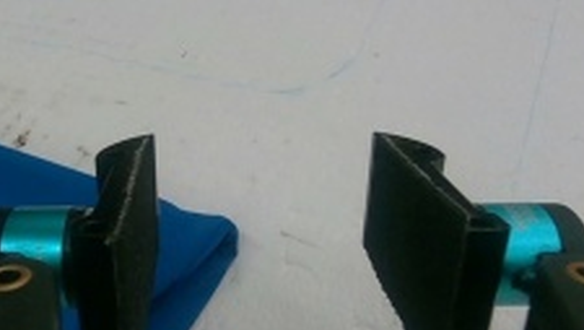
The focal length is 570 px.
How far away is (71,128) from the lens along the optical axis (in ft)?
0.765

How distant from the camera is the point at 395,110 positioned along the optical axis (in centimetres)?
22.8

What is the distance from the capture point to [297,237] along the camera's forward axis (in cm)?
19.1

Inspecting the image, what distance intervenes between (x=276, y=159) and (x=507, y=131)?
0.083 metres

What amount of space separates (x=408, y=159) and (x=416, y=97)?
136 millimetres

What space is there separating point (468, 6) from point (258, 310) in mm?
173

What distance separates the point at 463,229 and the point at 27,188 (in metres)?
0.173

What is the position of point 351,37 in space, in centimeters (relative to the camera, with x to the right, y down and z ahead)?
(2.5, -5.6, 25.9)

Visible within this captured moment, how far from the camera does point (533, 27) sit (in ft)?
0.836

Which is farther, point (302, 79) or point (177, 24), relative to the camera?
point (177, 24)

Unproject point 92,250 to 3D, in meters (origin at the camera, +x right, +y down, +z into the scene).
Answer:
(-0.027, 0.012, 0.074)

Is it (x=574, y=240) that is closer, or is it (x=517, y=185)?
(x=574, y=240)

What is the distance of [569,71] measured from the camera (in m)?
0.236

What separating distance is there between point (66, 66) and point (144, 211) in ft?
0.635

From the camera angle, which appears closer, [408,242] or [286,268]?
[408,242]

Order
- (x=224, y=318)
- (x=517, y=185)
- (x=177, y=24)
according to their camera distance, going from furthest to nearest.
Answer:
(x=177, y=24) → (x=517, y=185) → (x=224, y=318)

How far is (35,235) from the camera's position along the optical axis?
0.078 m

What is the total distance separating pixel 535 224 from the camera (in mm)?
87

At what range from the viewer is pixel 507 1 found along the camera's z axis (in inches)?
10.55

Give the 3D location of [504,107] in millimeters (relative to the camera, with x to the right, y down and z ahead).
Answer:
(78, -21, 225)

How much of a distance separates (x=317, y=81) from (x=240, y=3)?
7.3cm

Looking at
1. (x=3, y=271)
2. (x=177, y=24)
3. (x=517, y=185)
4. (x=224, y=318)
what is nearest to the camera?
(x=3, y=271)

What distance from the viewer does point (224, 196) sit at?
8.04 inches
